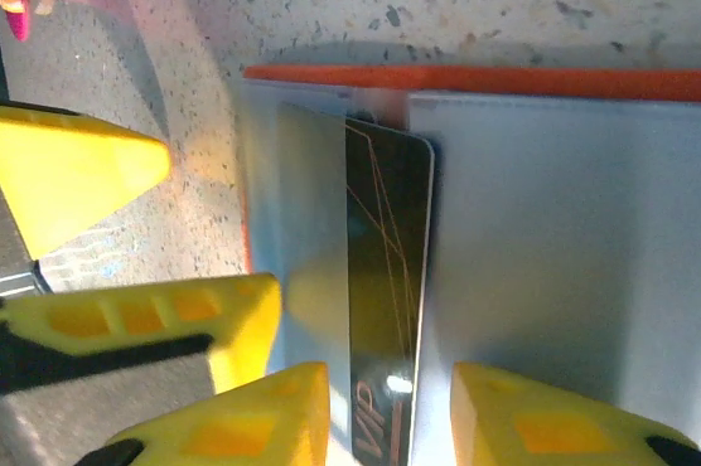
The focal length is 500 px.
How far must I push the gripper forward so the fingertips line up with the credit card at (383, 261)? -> 1.1 inches
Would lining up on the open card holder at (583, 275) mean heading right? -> yes
